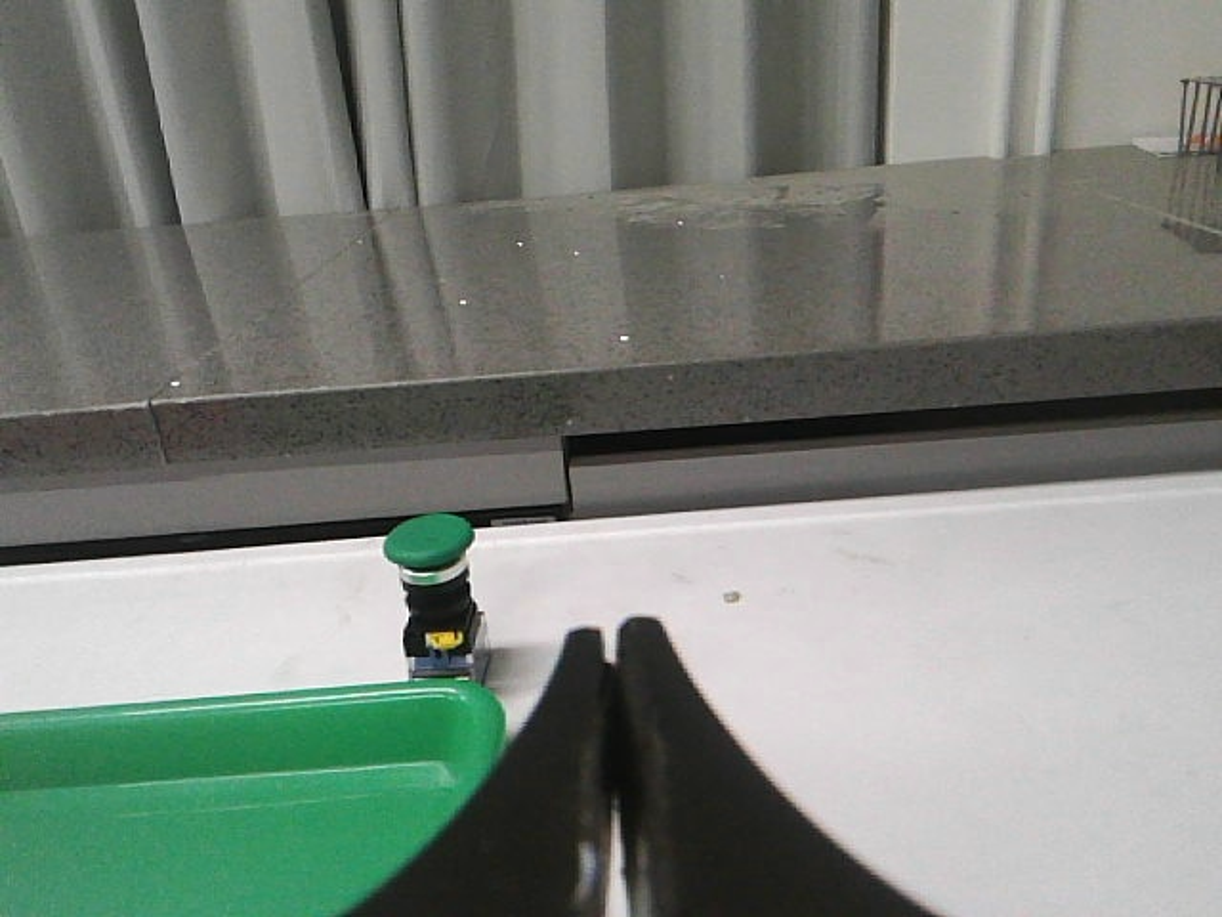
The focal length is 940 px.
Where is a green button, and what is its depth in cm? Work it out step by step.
Position in the image: (426, 543)
Edge pixels: (384, 542), (470, 542)
Span in the image = 470 - 384 = 86 px
Physical span ~ 3.7 cm
Distance from the camera = focal length * physical span / span in the image = 940 * 3.7 / 86 = 40.4 cm
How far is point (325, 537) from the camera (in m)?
0.57
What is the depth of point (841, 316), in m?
0.56
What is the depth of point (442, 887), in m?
0.06
